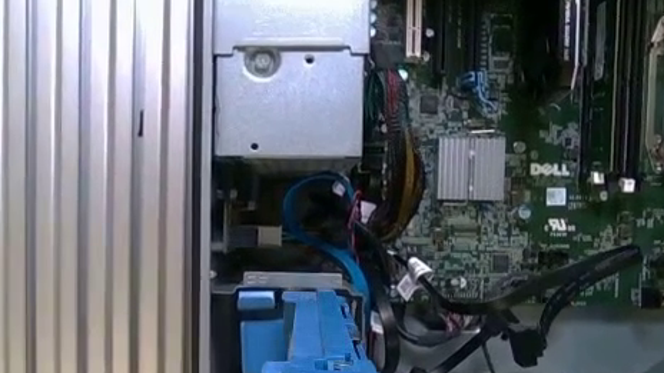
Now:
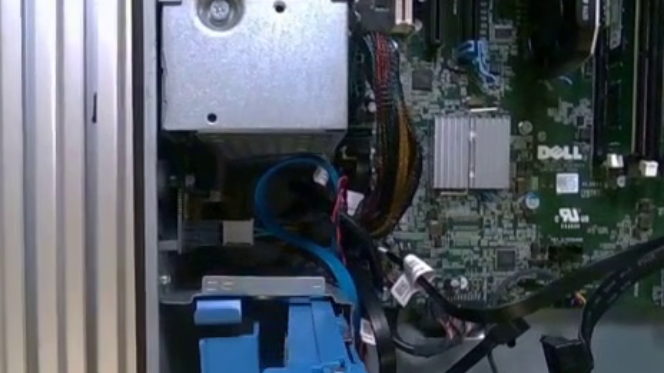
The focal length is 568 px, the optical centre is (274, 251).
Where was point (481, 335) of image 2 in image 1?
[477, 328]
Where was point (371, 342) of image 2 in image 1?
[379, 331]
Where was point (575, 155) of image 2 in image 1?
[564, 171]
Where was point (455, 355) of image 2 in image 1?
[454, 345]
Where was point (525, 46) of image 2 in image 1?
[519, 77]
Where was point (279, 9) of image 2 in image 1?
[309, 61]
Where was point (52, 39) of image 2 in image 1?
[105, 63]
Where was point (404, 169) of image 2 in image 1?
[410, 184]
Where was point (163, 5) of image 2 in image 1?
[218, 56]
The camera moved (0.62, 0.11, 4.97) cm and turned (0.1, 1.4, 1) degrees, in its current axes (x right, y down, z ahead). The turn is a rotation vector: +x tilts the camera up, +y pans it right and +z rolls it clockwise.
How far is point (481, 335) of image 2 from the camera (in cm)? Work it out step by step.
Match in image 1: (477, 328)
Lens distortion: small
Without the rotation = (477, 328) rotated by (-0.1, -1.4, -1) degrees = (463, 325)
Disparity in x = 463 - 481 = -18 px
Pixels from centre = 463 - 274 = 189 px
Depth = (focal length * move right - pixels from centre * move ahead) / disparity = (568 * 0.62 - 189 * 4.97) / (-18) = (352.16 - 939.33) / (-18) = -587.17 / (-18) = 32.6 cm
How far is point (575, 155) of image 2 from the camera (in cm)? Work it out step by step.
Match in image 1: (564, 171)
Lens distortion: small
Without the rotation = (564, 171) rotated by (-0.1, -1.4, -1) degrees = (545, 168)
Disparity in x = 545 - 575 = -30 px
Pixels from centre = 545 - 274 = 271 px
Depth = (focal length * move right - pixels from centre * move ahead) / disparity = (568 * 0.62 - 271 * 4.97) / (-30) = (352.16 - 1346.87) / (-30) = -994.71 / (-30) = 33.2 cm
